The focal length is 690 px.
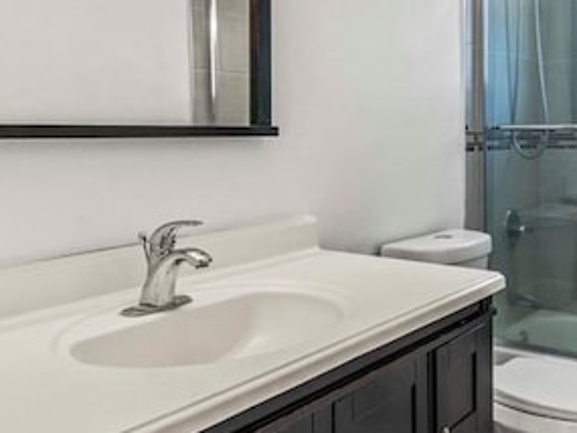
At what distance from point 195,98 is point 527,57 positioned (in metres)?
1.65

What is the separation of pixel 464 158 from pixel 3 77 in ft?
5.67

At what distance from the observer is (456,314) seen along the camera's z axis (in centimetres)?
131

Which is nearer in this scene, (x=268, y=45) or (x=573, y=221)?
(x=268, y=45)

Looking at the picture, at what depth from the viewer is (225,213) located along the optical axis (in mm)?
1572

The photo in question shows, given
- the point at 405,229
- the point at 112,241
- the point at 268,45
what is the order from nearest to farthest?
the point at 112,241 → the point at 268,45 → the point at 405,229

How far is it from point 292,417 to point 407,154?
1.34 meters

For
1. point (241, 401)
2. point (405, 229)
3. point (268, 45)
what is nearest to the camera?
point (241, 401)

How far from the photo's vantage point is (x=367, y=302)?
1237 millimetres

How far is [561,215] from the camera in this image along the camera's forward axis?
2.65 m

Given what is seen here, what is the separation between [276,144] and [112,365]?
28.2 inches

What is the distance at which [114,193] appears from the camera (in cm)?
135

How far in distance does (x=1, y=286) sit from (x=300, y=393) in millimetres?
523

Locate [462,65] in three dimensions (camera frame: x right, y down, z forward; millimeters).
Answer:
(639, -552, 2433)

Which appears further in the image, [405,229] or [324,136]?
[405,229]

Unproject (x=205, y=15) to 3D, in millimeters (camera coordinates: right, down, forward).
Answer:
(-176, -435, 1472)

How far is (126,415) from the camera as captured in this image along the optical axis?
0.79 m

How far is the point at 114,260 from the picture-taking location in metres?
1.32

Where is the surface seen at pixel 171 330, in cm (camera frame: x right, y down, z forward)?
(-20, 19, 124)

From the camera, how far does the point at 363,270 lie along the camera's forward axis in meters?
1.51

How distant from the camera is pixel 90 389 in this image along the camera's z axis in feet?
2.89

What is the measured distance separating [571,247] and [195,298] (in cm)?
186
